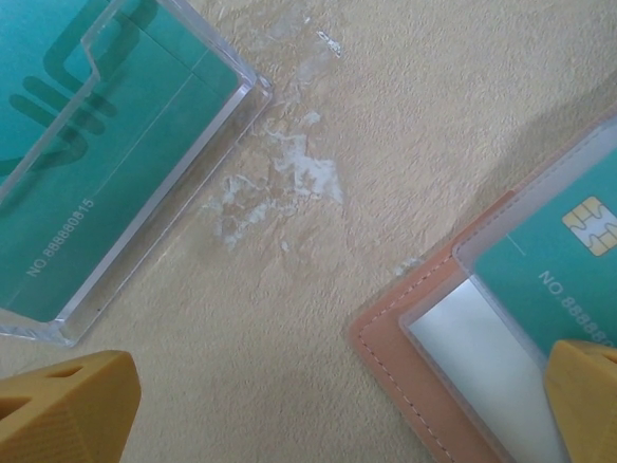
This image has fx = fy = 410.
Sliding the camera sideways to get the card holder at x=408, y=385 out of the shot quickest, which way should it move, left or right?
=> Left.
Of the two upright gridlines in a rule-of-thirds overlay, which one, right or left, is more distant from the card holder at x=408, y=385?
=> Left.
